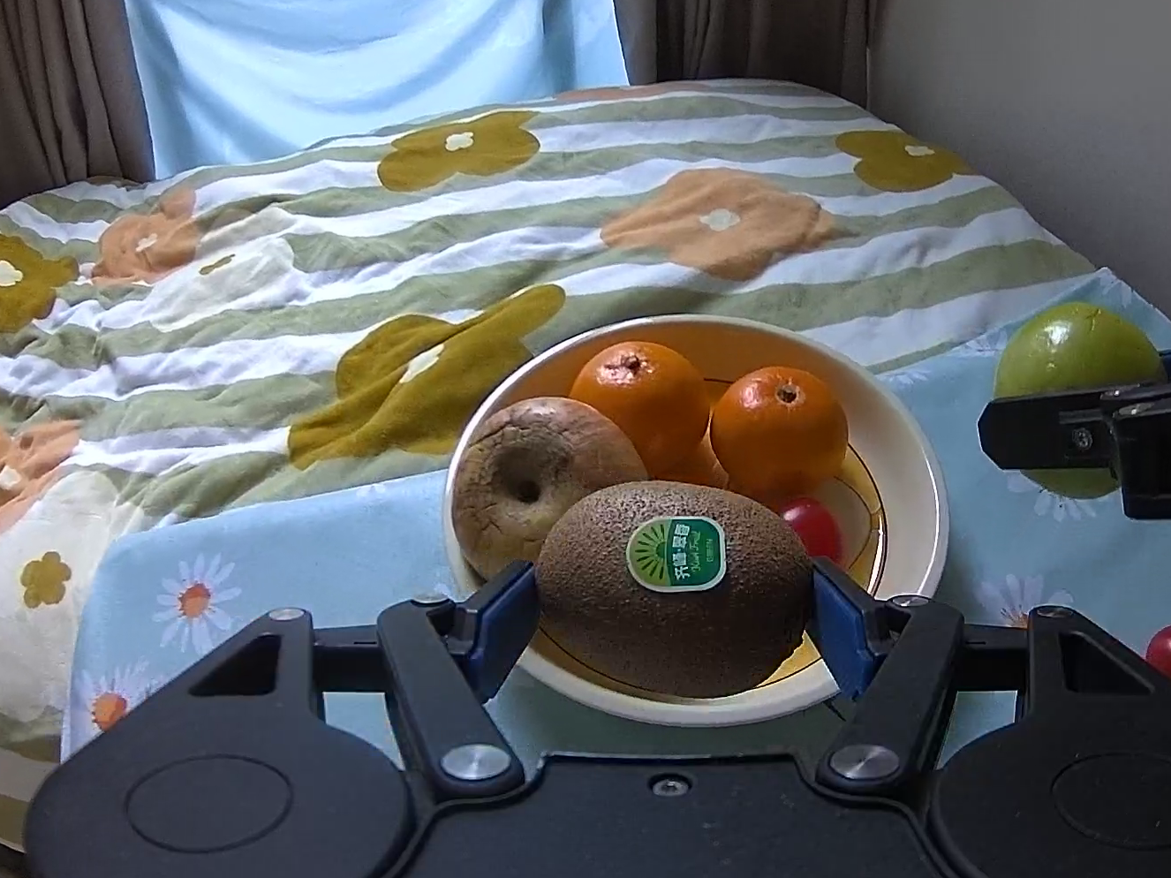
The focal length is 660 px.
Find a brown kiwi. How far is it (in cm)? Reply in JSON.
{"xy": [673, 589], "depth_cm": 12.5}
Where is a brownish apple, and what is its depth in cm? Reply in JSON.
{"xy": [532, 483], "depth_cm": 21.7}
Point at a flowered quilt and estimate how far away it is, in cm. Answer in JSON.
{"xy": [593, 200], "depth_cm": 85.0}
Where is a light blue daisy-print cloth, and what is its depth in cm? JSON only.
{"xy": [1079, 589], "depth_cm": 25.3}
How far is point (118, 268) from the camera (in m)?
0.788
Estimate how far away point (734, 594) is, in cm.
12.5
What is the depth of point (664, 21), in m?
1.254
